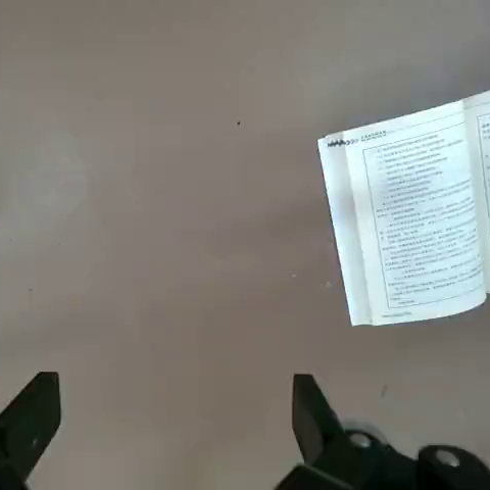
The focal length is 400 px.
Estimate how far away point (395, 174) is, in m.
0.431
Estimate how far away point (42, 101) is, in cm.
43.9
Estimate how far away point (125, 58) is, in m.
0.431
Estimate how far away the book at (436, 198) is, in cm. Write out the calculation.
Physical size ≈ 23.8 cm
Endpoints: (420, 111), (458, 313)
Size in the image = √((458 - 420)² + (313 - 111)²) = 206 px
Depth = focal length × physical size / size in the image = 400 × 23.8 / 206 = 46.2 cm
